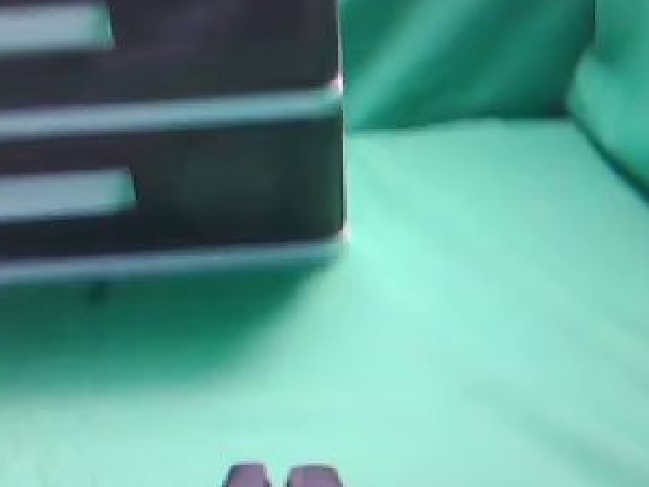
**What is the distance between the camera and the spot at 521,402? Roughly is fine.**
~16 in

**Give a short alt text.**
Blurry dark drawer-like unit on green

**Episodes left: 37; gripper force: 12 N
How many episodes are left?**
37 episodes

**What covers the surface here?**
Smooth green material

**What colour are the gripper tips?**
Dark grey or black

